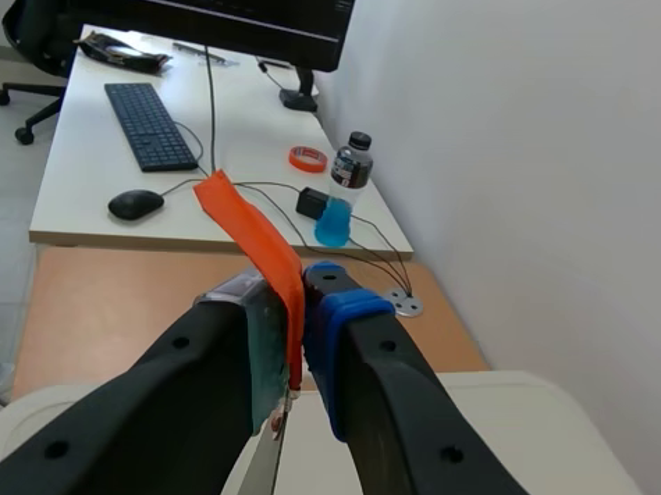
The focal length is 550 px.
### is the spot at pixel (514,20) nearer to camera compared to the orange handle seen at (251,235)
No.

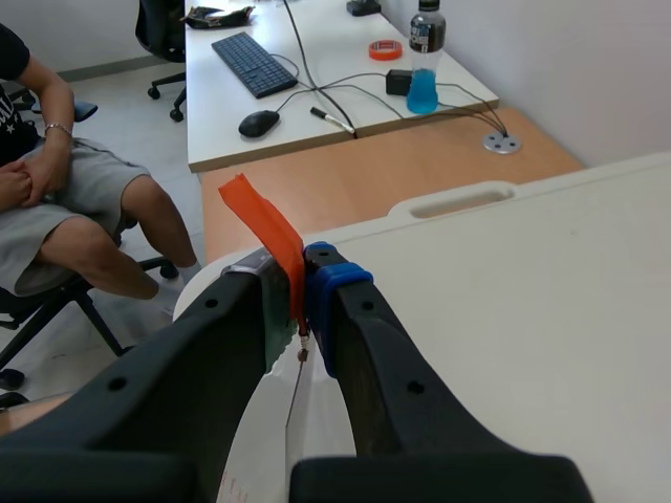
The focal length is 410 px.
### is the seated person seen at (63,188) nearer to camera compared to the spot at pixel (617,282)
No.

